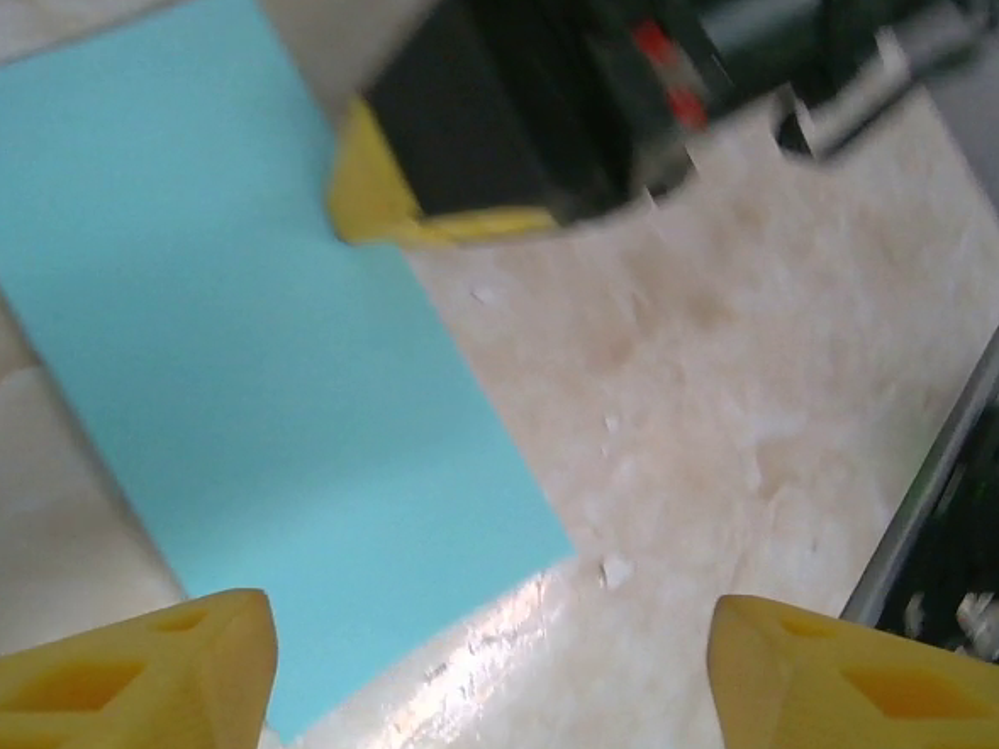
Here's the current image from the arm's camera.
Approach-axis distance from fingertips to the paper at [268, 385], please. Measure in mm. Digits only.
115
What's the lateral misalignment of the paper relative to the jaws? Measure in mm.
left: 69
